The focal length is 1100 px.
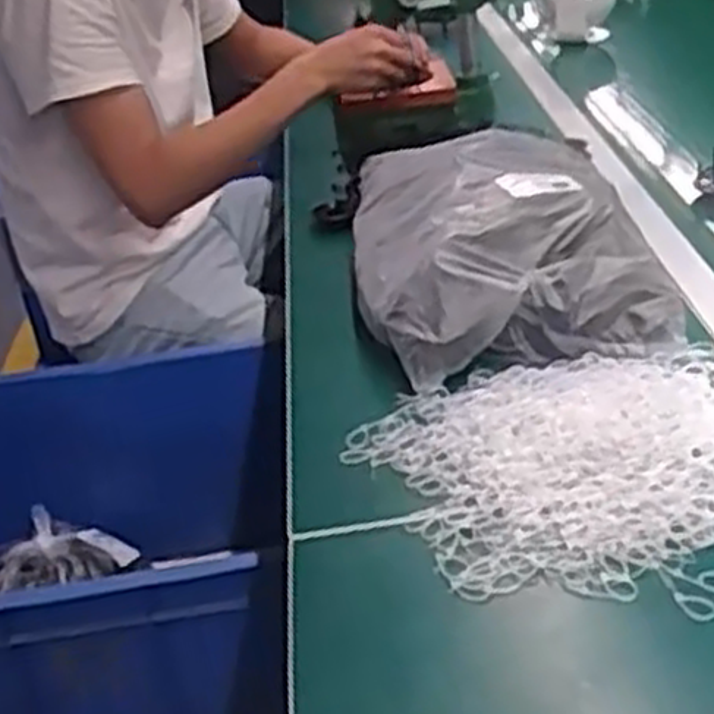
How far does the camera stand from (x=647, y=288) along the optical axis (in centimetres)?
86.2

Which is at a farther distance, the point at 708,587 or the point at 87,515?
the point at 87,515

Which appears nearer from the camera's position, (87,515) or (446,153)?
(446,153)

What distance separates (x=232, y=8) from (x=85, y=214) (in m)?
0.438

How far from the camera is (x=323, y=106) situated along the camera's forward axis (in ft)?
4.412

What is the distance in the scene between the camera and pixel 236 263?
1.542 m

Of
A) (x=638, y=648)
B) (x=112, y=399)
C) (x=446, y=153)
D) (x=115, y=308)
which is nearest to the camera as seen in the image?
(x=638, y=648)

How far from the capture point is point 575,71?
6.022 feet

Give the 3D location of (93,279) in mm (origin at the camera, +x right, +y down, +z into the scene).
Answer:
(-337, -101, 1441)

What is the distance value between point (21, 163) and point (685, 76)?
110.9 cm

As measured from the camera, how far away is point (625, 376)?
0.808 meters

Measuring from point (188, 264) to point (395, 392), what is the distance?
2.251ft

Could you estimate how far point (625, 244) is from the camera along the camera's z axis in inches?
36.14

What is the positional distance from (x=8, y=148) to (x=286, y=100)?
1.087 feet

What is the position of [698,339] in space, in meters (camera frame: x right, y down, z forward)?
(0.267, -0.014, 0.844)

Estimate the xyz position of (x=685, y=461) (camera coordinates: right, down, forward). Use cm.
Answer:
(21.5, 6.8, 71.1)

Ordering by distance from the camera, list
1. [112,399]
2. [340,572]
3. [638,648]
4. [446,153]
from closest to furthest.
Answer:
[638,648], [340,572], [446,153], [112,399]

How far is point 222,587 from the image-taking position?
3.230 feet

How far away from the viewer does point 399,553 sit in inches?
27.53

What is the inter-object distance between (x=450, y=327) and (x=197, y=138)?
585 millimetres

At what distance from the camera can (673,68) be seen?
6.004 ft

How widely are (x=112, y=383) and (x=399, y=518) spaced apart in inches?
25.36

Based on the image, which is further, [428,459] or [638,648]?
[428,459]
